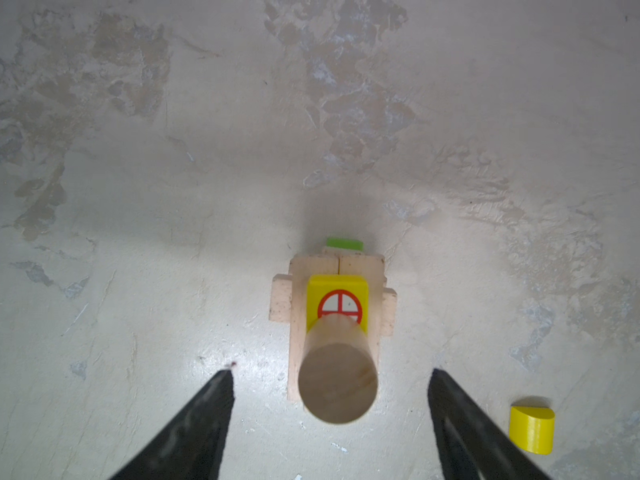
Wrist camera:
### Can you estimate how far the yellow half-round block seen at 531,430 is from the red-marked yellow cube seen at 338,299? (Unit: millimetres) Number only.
242

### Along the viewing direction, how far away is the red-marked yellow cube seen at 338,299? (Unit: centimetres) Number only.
12.7

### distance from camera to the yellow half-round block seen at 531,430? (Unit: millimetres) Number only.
230

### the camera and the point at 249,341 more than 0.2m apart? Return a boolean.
true

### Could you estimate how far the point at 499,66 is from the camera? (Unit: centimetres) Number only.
23.3

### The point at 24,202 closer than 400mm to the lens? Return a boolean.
true

